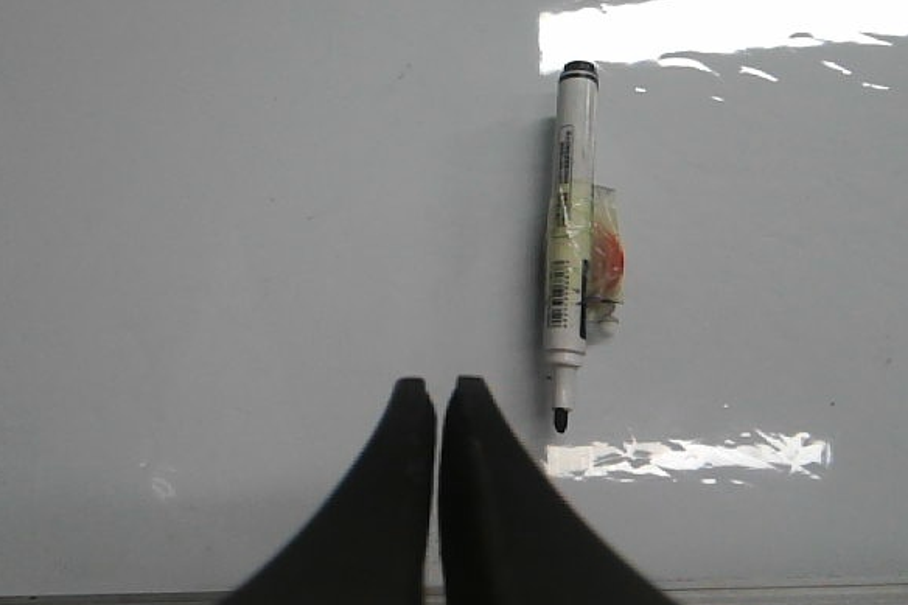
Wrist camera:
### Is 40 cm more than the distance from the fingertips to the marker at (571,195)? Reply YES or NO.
YES

